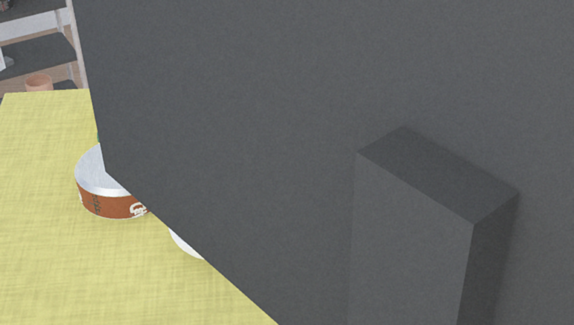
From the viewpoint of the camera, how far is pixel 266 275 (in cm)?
45.4

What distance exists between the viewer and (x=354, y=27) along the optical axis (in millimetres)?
304

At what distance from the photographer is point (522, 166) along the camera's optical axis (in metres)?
0.268

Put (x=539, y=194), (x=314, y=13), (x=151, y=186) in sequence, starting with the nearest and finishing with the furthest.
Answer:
1. (x=539, y=194)
2. (x=314, y=13)
3. (x=151, y=186)

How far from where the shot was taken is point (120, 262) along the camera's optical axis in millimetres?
644

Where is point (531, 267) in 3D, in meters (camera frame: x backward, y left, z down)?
(-0.285, -0.089, 0.038)

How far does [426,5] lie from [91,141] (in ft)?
1.858

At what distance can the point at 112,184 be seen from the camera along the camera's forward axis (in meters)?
0.669

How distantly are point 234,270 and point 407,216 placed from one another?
0.219 meters

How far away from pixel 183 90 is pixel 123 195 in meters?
0.250

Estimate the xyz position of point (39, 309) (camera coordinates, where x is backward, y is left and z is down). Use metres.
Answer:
(-0.604, 0.191, 0.114)

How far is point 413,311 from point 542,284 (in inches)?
2.00

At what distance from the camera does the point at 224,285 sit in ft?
2.039

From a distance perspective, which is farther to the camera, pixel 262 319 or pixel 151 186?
pixel 262 319

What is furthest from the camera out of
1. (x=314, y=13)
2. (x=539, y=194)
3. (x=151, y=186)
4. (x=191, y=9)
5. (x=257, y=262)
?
(x=151, y=186)

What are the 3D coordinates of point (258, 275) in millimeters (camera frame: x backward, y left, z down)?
(-462, 17, 67)

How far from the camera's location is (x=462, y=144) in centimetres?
28.6

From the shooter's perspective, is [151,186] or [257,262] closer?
[257,262]

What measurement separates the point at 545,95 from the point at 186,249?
41.7cm

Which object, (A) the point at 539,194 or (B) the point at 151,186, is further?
(B) the point at 151,186

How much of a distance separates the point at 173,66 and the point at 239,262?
0.126 metres

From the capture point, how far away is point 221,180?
17.60 inches

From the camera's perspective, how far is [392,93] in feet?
0.996
